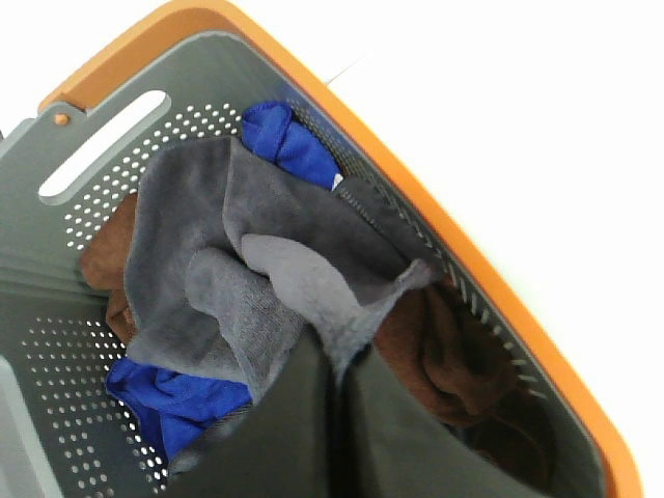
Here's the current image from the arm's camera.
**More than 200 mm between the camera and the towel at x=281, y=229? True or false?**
true

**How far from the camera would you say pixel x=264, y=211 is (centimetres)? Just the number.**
37.9

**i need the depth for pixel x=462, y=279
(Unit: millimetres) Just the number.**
281

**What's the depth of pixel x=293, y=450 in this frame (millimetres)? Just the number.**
69

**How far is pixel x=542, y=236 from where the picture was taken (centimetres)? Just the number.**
40.7

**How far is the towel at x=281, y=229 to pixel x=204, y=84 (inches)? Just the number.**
4.6

